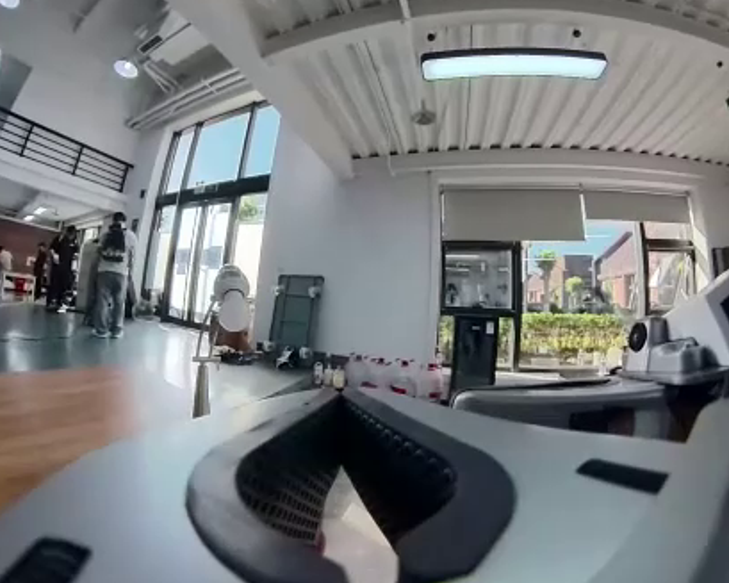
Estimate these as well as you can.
Question: Work out how far the lamp at (227,316) is from the camera's viewpoint. Answer in meters.
Answer: 0.37 meters

Question: Work out how far the point at (412,369) is from the camera's viewpoint. Answer in meters.
Answer: 2.90 meters

Question: Work out how far the point at (111,234) is from the camera's viewpoint. Answer in meters.
Answer: 2.72 meters

Question: Work out how far the point at (353,114) is from the camera's viewpoint. Answer in meters.
Answer: 2.33 meters

Question: Work out how far the point at (569,159) is from the camera's viewpoint. Answer in meters.
Answer: 2.54 meters

Question: Work out how far the point at (303,268) is from the camera's viewpoint. Answer in meters.
Answer: 3.41 meters

Question: How far does the camera sit from the point at (191,352), in meters?
Answer: 3.02 meters

Question: Depth estimate for the point at (120,177), please. Answer in meters.
Answer: 4.58 meters

